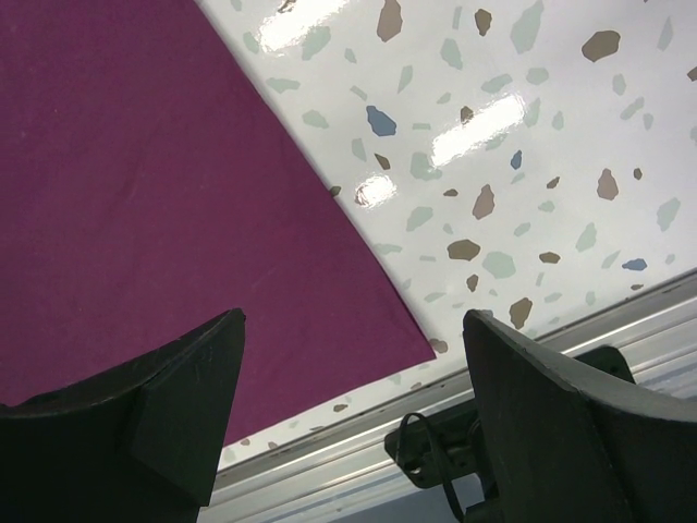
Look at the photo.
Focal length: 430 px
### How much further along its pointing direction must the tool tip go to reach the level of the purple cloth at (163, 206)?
Around 12.6 cm to go.

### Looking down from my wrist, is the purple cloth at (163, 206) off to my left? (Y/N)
Y

